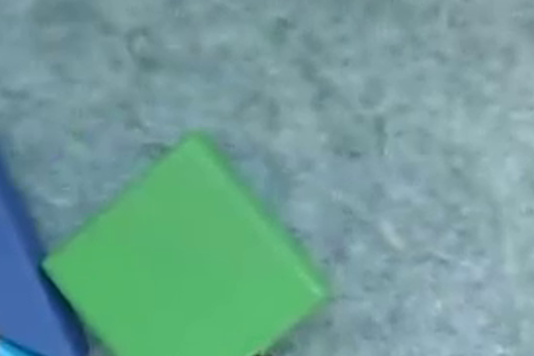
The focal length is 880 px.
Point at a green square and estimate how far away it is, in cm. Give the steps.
Pixel: (182, 274)
Opposite edges: (107, 344), (264, 211)
Size in pixels = √((264 − 107)² + (344 − 211)²) = 206 px
True size ≈ 3.4 cm
Depth = focal length × true size ÷ size in pixels = 880 × 3.4 ÷ 206 = 14.5 cm
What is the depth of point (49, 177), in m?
0.154
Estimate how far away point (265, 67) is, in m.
0.147
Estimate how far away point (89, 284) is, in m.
0.146
